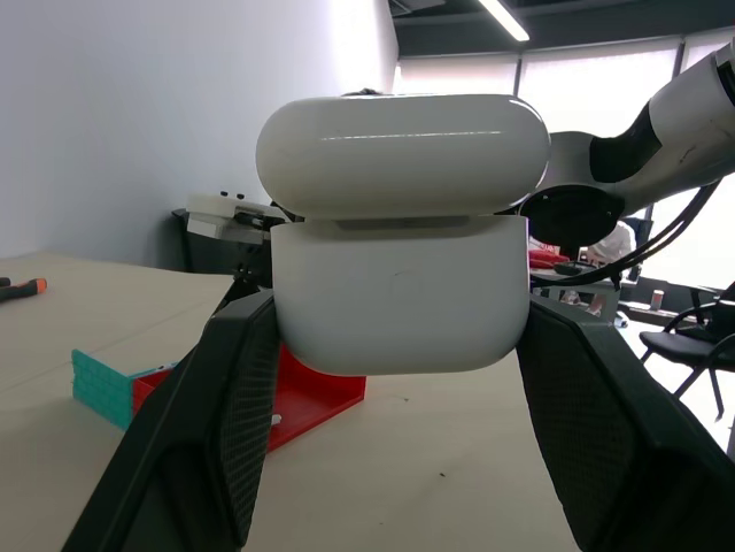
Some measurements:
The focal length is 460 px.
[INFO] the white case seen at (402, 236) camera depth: 8.6 cm
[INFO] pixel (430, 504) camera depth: 26.0 cm
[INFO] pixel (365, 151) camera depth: 7.3 cm
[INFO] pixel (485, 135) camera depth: 7.3 cm
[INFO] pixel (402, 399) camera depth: 38.9 cm
